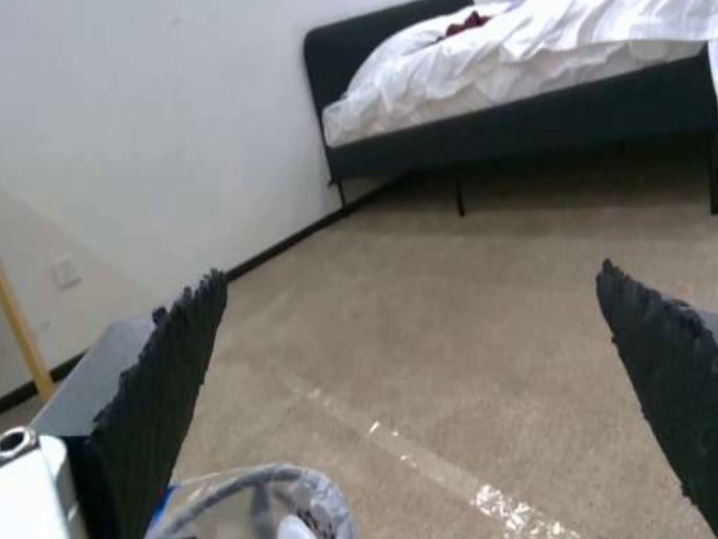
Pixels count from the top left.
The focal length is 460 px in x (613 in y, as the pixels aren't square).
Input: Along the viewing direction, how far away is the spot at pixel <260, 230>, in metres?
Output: 2.577 m
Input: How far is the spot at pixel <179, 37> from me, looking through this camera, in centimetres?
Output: 232.0 cm
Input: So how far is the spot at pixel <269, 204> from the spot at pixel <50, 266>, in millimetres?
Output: 1049 mm
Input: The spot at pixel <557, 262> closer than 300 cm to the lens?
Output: yes
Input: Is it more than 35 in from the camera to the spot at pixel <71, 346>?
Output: yes
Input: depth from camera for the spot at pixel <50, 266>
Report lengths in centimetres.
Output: 205.7 cm
